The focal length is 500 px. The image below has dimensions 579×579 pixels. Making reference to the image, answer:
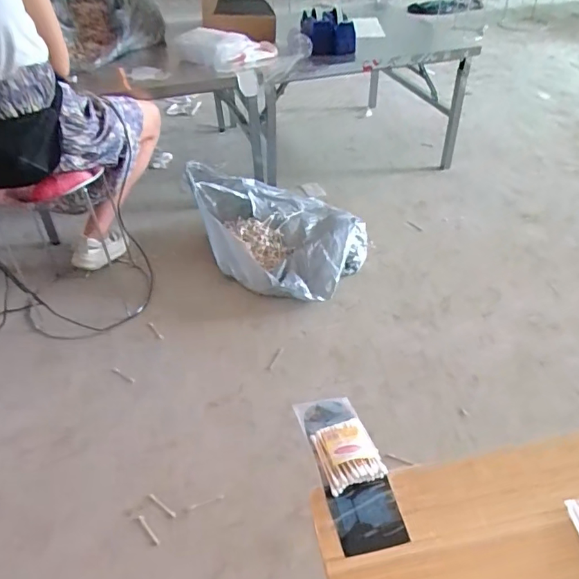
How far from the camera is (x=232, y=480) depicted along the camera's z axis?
102.0 cm

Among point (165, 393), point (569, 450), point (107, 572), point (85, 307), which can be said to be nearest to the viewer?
point (569, 450)

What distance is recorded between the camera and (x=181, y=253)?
168.5 cm

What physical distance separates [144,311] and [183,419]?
38.0 cm

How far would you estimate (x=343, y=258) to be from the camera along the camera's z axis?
148.1cm

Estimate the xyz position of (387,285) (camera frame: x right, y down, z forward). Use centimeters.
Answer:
(30.0, -1.3, 152.0)

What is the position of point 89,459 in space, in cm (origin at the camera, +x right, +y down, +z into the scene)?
(-43.3, 36.8, 106.1)

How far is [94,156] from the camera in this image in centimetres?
115.7

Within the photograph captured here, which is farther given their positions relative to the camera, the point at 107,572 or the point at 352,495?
the point at 107,572

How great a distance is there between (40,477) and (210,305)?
0.635 metres

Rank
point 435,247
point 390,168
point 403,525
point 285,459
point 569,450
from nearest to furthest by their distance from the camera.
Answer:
point 403,525 → point 569,450 → point 285,459 → point 435,247 → point 390,168

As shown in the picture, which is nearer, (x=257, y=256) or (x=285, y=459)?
(x=285, y=459)

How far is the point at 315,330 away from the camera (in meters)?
1.357

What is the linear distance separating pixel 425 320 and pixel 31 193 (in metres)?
1.030

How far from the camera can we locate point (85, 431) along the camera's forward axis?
111.5 centimetres

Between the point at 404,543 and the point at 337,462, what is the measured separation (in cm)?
9.2

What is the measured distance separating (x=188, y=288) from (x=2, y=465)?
685 millimetres

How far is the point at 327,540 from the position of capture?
43.3 centimetres

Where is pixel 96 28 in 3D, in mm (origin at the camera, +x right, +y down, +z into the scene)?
(-662, -893, 1702)

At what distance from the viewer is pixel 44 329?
1.355 m

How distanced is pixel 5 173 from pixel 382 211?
1.186 metres

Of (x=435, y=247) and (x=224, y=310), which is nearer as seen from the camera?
(x=224, y=310)

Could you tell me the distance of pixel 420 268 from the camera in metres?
1.587
